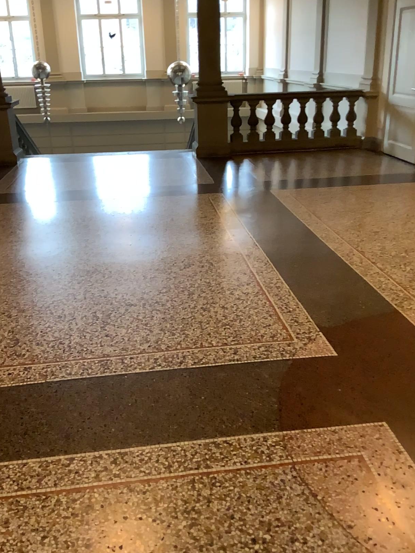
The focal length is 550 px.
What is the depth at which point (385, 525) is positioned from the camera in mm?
1854

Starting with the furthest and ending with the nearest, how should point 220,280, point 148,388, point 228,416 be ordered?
point 220,280 > point 148,388 > point 228,416

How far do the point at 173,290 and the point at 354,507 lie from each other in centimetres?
204

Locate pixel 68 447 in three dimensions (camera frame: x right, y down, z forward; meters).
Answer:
(-0.56, 0.69, 2.23)

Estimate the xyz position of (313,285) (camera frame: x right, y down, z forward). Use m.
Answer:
(0.72, 0.06, 3.73)

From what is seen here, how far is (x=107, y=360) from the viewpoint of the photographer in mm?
2870

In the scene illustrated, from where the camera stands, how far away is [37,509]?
1942mm

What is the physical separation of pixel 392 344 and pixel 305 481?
1.18 m

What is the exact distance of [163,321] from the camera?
10.7 ft

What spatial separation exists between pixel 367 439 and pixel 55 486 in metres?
1.23

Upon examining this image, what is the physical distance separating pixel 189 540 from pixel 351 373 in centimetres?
125

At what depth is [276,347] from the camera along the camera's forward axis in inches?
117

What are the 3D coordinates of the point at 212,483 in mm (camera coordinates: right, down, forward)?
(19, 764, 2041)

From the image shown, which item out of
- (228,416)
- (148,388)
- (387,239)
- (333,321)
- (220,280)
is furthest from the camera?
(387,239)

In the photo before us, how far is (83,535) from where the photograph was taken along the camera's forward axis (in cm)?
184

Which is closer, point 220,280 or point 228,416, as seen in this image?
point 228,416

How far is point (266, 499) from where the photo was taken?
1963mm

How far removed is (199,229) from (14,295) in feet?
6.11

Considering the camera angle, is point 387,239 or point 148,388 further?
point 387,239

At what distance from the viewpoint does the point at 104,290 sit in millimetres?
3704

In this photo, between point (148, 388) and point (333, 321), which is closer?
point (148, 388)

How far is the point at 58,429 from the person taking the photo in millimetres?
2337

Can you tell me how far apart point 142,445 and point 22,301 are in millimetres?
1716
